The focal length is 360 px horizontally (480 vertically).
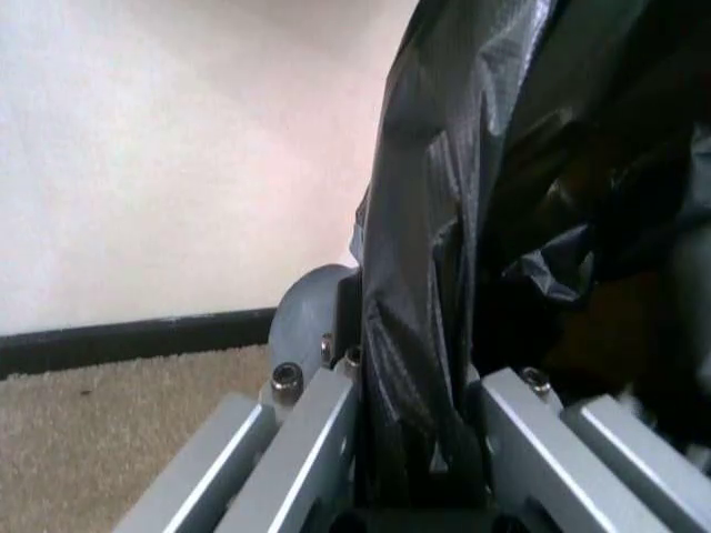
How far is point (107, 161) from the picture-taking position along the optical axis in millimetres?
332

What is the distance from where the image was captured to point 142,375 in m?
0.459

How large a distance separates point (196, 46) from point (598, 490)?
34.6 cm

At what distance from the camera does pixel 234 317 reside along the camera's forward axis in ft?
1.615

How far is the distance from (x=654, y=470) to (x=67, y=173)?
0.420 m

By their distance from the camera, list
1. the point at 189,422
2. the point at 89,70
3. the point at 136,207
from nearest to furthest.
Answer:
1. the point at 89,70
2. the point at 136,207
3. the point at 189,422

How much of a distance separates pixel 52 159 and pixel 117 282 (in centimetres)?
12.3

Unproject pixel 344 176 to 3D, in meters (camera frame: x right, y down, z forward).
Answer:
(-0.009, -0.083, 0.430)

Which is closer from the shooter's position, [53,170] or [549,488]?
[549,488]

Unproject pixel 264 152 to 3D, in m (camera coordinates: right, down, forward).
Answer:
(-0.093, -0.093, 0.380)

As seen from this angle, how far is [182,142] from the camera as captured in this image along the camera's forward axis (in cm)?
34.5

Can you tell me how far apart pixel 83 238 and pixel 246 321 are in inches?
7.98

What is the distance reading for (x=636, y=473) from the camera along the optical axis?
0.215 ft

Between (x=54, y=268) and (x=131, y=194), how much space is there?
0.106 meters

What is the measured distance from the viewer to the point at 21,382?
1.357 ft

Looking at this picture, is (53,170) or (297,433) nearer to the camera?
(297,433)

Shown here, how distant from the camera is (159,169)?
35.2 centimetres

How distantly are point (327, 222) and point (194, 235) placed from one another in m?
0.156

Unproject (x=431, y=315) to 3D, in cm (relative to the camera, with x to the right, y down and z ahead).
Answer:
(1.7, 0.8, 7.9)

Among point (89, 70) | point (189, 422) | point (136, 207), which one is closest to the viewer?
point (89, 70)

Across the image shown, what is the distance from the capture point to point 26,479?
1.209 ft

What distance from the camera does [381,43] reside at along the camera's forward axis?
0.357m

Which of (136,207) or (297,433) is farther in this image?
(136,207)
